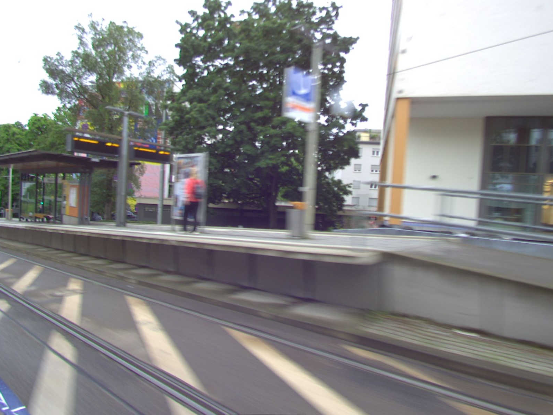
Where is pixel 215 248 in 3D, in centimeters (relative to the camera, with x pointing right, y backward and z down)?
(-181, -1017, 119)

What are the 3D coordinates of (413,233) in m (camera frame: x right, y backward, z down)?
(6.77, -17.28, 1.24)

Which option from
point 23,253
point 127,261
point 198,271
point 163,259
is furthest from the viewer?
point 23,253

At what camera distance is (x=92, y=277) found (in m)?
10.0

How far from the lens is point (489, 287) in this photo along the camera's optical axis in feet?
14.5

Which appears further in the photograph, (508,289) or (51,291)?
(51,291)

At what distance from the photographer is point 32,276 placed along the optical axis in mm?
11024

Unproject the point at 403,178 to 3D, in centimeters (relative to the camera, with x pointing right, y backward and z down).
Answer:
(525, -1446, -118)

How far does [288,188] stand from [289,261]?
24.1m

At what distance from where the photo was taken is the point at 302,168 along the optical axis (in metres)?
32.6

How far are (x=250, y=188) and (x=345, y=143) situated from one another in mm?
7628

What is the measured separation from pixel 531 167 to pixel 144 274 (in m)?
16.9

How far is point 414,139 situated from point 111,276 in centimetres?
1465

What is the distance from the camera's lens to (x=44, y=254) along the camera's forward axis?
528 inches

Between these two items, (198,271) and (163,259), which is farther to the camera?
(163,259)

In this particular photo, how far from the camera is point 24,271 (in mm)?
12111

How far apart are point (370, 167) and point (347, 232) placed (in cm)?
2538

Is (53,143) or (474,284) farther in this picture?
(53,143)

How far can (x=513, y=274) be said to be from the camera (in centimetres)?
572

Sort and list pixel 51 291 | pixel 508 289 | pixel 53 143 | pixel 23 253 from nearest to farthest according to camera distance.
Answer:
pixel 508 289
pixel 51 291
pixel 23 253
pixel 53 143

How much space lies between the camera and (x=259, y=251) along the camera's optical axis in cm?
895

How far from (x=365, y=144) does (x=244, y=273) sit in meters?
55.1

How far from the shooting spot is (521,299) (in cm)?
403
